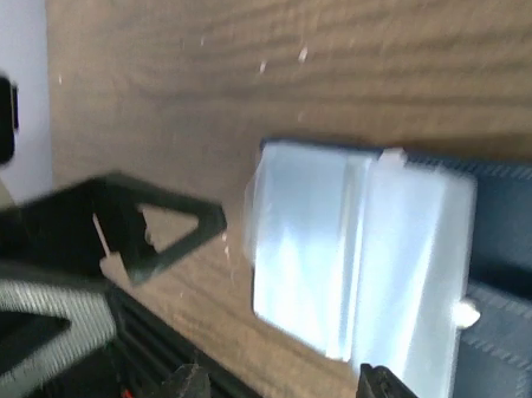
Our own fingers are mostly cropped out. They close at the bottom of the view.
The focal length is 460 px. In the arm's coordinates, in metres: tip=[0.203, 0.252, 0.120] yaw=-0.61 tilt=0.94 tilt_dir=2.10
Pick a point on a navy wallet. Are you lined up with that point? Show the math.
Navy wallet: at (513, 347)
Where the gripper would land if lowered vertically: (486, 319)
Gap right in the picture ~ 0.008 m
Gap up in the picture ~ -0.008 m
Picture right, in the arm's axes = (cos(yaw), sin(yaw)) = (cos(-0.61), sin(-0.61)) = (0.820, -0.573)
Picture up, in the arm's axes = (-sin(yaw), cos(yaw)) = (0.573, 0.820)
Move = gap right * picture right + gap up * picture up = 0.008 * (0.820, -0.573) + (-0.008) * (0.573, 0.820) = (0.002, -0.011) m
New position = tip + move = (0.203, 0.252) + (0.002, -0.011) = (0.205, 0.241) m
Length of the move = sqrt(0.002**2 + (-0.011)**2) = 0.011 m
Lined up (within 0.02 m)? 0.011 < 0.02, so yes
